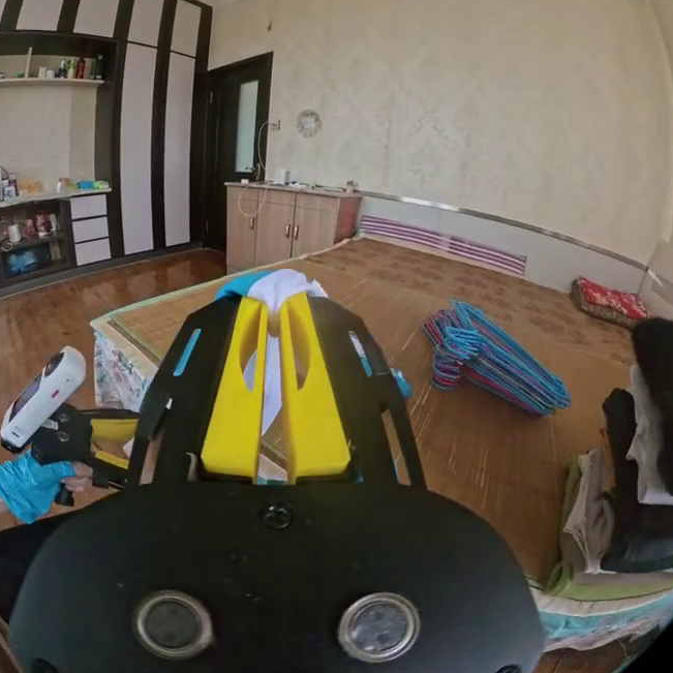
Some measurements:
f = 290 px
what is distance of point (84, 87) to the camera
1444 mm.
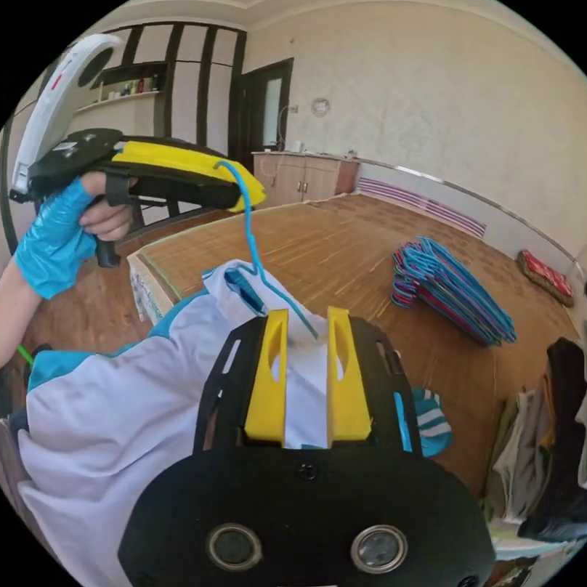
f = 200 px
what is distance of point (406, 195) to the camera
1660 mm.
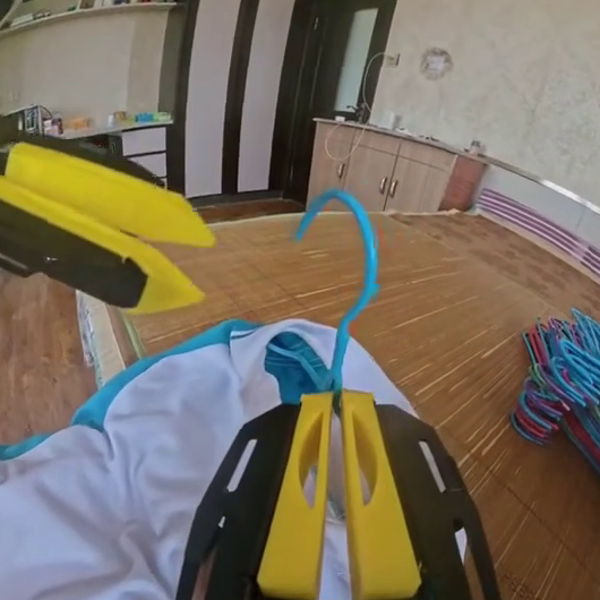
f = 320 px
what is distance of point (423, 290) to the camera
720 mm.
